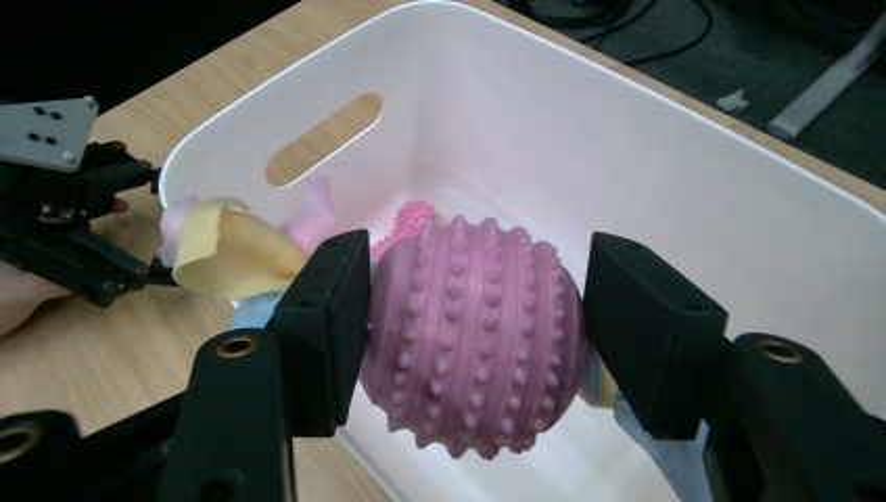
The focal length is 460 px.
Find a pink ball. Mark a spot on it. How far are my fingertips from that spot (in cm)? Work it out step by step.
Where the fingertips would meet: at (477, 285), depth ≈ 11.2 cm
Pink ball: at (477, 344), depth ≈ 9.4 cm
Ahead = object depth − fingertip depth = 9.4 − 11.2 = -1.8 cm
Right of the fingertips ≈ -0.1 cm
Down from the fingertips ≈ 1.1 cm
Straight-line distance = √(ahead² + right² + down²) = √((-1.8)² + (-0.1)² + 1.1²) = 2.1 cm
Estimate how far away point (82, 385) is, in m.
0.30
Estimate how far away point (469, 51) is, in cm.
25.3
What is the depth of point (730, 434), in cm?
7.0
